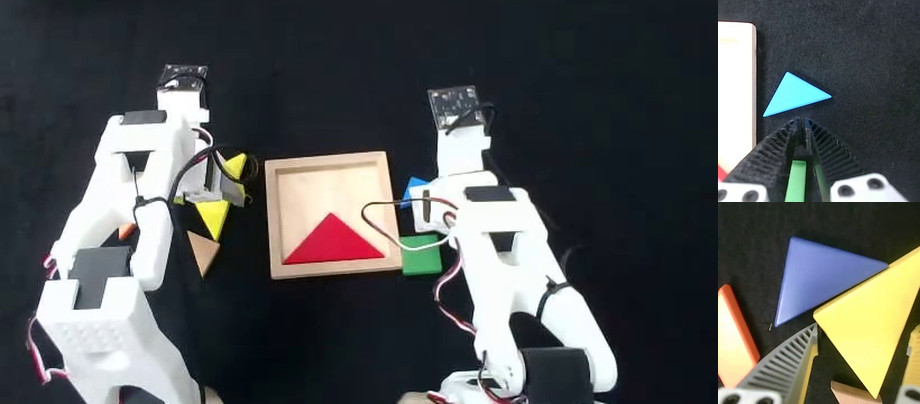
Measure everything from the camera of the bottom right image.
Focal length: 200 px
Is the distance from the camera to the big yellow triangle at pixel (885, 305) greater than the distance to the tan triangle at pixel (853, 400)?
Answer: No
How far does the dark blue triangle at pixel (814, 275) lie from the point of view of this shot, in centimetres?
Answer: 10.2
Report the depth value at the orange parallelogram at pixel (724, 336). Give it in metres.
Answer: 0.120
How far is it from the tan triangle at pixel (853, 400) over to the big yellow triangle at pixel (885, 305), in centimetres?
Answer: 6.6
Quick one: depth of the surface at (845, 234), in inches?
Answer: 4.1
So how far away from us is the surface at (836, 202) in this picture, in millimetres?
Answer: 99
